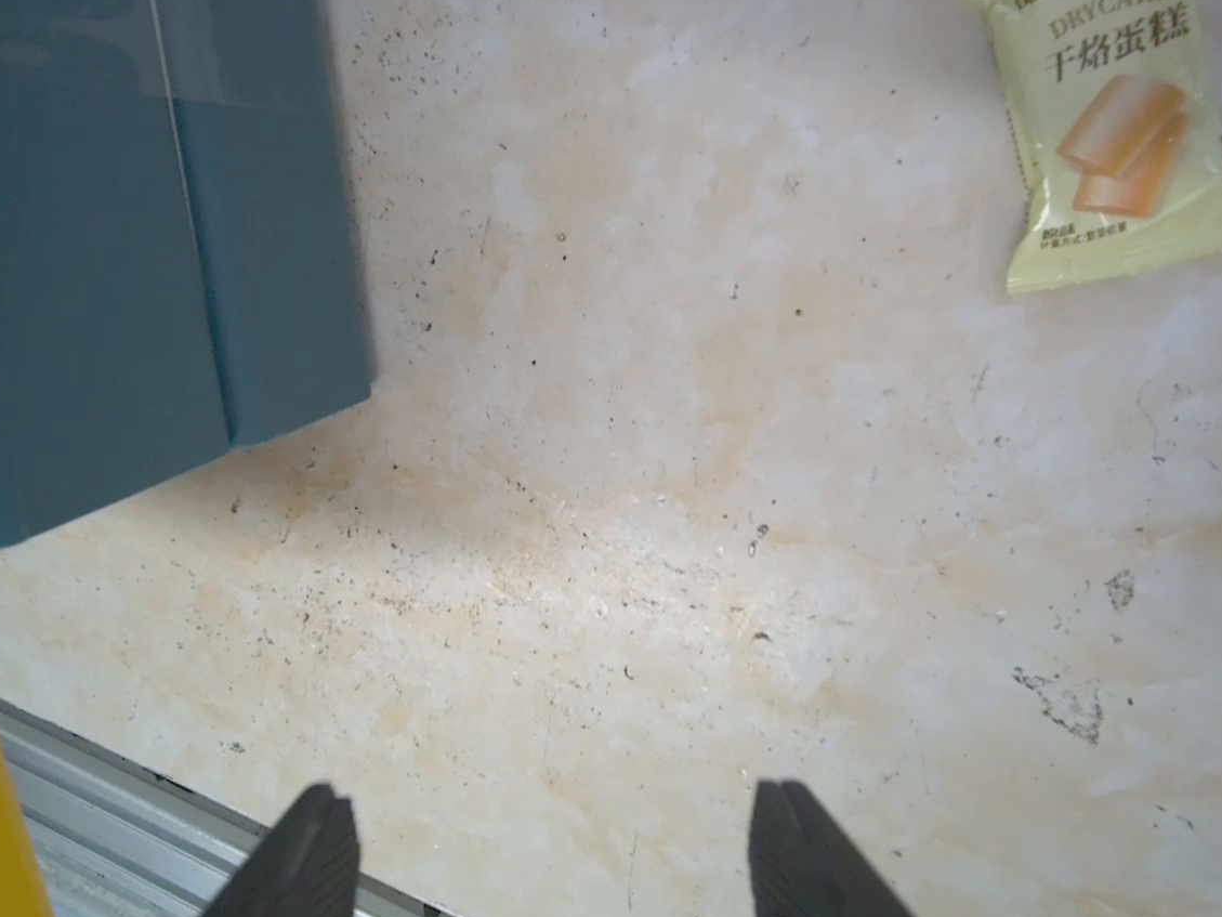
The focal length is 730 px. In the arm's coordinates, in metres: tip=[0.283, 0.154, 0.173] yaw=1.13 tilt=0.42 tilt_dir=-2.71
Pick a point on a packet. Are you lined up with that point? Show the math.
Packet: at (1138, 199)
Spot straight below the gripper: (732, 442)
Error right in the picture ≈ 0.098 m
Error up in the picture ≈ 0.073 m
Picture right, in the arm's axes = (cos(yaw), sin(yaw)) = (cos(1.13), sin(1.13)) = (0.427, 0.904)
Picture up, in the arm's axes = (-sin(yaw), cos(yaw)) = (-0.904, 0.427)
Move = error right × picture right + error up × picture up = 0.098 × (0.427, 0.904) + 0.073 × (-0.904, 0.427) = (-0.024, 0.120) m
Goal = tip + move = (0.283, 0.154) + (-0.024, 0.120) = (0.259, 0.274) m
Distance to move = √((-0.024)² + 0.120²) = 0.122 m
Lined up (within 0.02 m)? 0.122 ≥ 0.02, so no
